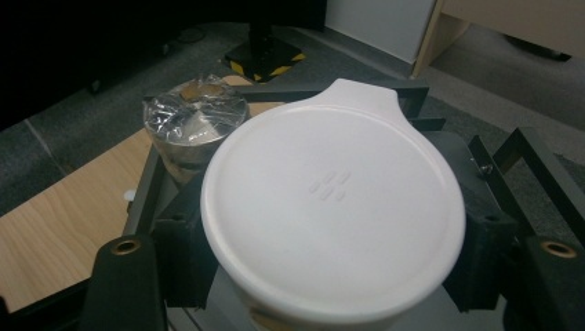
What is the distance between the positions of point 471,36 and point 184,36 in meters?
1.741

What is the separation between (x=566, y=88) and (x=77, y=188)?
6.713ft

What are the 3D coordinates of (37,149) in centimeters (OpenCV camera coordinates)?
(-110.1, -7.0, 129.2)

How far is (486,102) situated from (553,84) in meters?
0.400

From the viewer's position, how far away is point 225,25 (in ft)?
6.174

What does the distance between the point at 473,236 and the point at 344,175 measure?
0.120ft

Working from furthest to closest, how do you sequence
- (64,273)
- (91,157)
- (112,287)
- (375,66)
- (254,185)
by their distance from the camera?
(375,66)
(91,157)
(64,273)
(254,185)
(112,287)

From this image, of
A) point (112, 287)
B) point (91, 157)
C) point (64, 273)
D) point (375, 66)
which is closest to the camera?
point (112, 287)

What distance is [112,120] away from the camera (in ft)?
4.568

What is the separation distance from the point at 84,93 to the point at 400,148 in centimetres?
182.5

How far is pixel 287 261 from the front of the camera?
2.73 inches

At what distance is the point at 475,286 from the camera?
7.8cm

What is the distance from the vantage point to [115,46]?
4.666 ft

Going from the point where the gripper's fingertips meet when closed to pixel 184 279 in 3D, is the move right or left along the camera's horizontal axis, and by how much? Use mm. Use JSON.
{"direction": "left", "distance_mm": 36}

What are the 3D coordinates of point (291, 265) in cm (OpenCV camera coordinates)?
(0.0, 2.3, 6.9)

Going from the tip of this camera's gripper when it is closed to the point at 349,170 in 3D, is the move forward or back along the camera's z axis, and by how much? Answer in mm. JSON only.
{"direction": "back", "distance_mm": 27}

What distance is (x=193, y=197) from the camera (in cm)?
8.3

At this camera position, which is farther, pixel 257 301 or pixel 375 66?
pixel 375 66

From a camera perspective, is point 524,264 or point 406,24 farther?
point 406,24

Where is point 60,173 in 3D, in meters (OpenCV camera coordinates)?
(-0.947, 0.030, 1.216)

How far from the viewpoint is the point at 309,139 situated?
0.301 feet

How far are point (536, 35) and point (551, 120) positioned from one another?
46.7cm

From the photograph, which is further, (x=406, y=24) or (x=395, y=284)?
(x=406, y=24)

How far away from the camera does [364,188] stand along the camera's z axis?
8.2cm

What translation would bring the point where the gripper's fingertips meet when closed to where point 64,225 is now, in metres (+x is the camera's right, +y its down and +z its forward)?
(-0.338, 0.080, 0.318)

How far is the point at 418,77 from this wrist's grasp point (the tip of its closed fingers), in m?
1.703

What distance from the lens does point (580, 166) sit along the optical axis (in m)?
1.222
